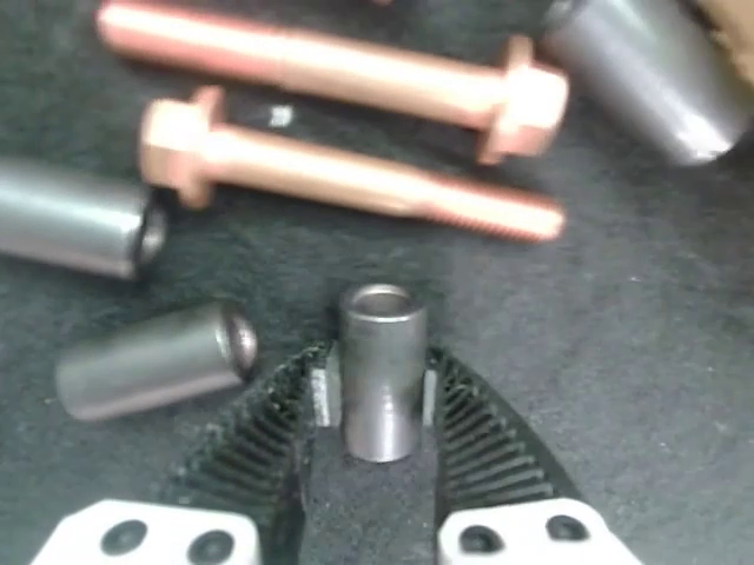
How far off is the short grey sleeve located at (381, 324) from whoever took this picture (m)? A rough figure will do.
0.11 m from the camera.
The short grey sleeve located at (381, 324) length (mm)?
41 mm, roughly.
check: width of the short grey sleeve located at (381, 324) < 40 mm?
Yes
